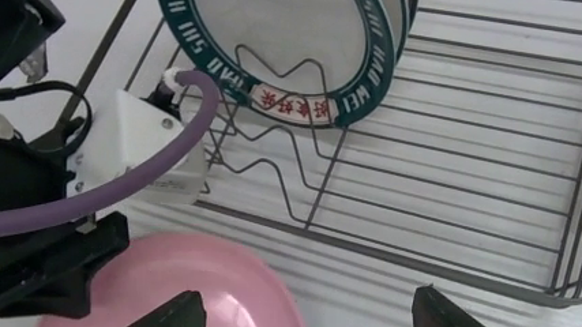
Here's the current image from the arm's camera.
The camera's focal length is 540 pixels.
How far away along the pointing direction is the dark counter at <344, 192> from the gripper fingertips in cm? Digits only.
not in frame
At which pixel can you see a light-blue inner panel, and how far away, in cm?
can't see any light-blue inner panel
